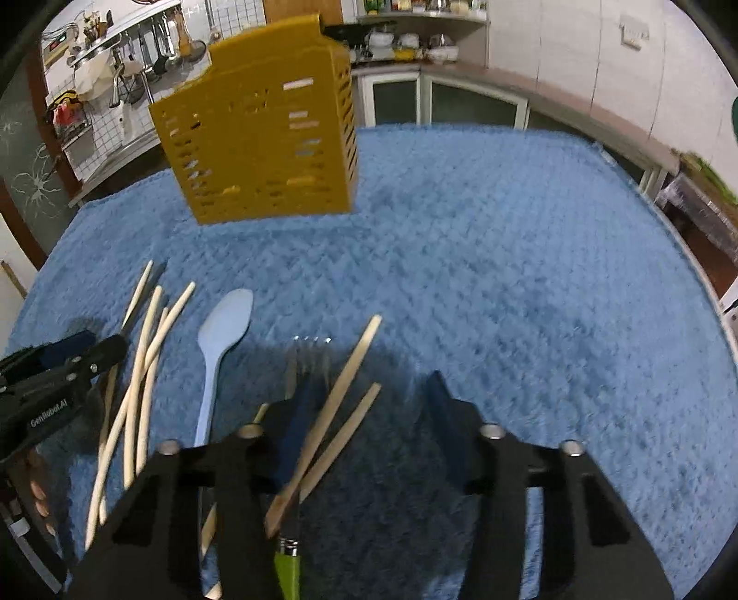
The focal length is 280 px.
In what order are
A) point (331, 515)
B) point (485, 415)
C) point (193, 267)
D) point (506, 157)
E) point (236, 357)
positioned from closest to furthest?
point (331, 515) < point (485, 415) < point (236, 357) < point (193, 267) < point (506, 157)

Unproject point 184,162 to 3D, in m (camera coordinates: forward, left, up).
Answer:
(0.174, 0.151, 0.114)

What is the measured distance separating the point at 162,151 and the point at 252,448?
112.6cm

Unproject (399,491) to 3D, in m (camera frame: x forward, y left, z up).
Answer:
(0.101, -0.013, -0.080)

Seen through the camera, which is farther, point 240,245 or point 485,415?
point 240,245

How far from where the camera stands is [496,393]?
124 millimetres

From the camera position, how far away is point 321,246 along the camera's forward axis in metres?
0.191

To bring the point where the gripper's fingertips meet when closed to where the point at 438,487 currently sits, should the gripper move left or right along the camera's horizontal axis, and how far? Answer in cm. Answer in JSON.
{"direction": "right", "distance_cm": 2.8}

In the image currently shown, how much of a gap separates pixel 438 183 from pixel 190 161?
215 mm

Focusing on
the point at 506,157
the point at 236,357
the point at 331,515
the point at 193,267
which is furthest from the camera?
the point at 506,157

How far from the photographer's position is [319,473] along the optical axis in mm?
106

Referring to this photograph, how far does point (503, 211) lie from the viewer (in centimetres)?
20.8

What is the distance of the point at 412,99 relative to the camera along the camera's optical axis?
1049 millimetres

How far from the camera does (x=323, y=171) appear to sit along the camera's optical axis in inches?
7.31

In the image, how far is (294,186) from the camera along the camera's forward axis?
197 mm

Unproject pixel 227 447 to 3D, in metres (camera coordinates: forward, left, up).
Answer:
(0.065, 0.040, -0.041)

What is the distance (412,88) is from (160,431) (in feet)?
4.601

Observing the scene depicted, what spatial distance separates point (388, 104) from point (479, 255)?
118.8cm

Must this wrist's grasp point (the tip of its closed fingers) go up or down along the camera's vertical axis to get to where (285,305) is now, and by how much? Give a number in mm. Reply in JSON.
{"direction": "up", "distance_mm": 35}

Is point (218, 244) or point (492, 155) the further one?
point (492, 155)

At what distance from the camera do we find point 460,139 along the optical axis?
0.303 m

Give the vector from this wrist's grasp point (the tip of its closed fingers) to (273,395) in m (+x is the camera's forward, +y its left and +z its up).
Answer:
(0.001, 0.049, -0.009)

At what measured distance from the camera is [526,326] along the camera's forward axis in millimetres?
144

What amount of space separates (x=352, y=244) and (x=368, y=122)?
1125mm

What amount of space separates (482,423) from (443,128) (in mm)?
375

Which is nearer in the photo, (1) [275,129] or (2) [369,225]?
(1) [275,129]

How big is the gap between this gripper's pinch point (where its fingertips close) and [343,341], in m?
0.028
